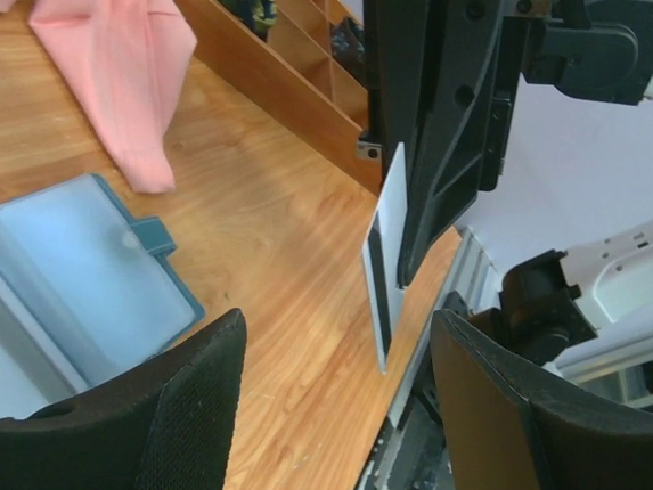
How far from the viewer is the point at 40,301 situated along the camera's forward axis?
0.223m

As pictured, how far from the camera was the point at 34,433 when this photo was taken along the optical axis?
4.6 cm

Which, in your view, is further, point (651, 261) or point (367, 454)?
point (651, 261)

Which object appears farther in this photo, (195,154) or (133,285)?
(195,154)

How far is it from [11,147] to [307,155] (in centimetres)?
27.7

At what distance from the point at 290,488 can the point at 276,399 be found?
53 millimetres

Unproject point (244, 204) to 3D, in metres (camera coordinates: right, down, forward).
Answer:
(-0.063, -0.031, 0.382)

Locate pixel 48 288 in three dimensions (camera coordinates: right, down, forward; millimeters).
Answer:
(-127, 20, 228)

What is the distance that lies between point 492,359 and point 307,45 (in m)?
0.468

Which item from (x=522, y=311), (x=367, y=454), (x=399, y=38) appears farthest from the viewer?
(x=522, y=311)

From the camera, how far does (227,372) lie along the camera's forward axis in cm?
11.6

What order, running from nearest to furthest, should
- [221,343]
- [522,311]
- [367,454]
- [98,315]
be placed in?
[221,343]
[98,315]
[367,454]
[522,311]

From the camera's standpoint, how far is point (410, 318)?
497 mm

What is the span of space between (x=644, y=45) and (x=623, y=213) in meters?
0.507

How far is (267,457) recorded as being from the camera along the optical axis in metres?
0.286

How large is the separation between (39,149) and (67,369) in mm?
125

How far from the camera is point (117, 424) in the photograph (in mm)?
65

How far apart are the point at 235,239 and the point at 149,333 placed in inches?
4.55

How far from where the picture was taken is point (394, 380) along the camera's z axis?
0.423 m

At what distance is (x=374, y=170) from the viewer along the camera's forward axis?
0.536m

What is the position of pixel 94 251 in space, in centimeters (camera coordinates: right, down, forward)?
(-11.7, 0.3, 25.1)

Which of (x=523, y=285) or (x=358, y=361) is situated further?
(x=523, y=285)

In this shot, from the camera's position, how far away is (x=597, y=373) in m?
0.761
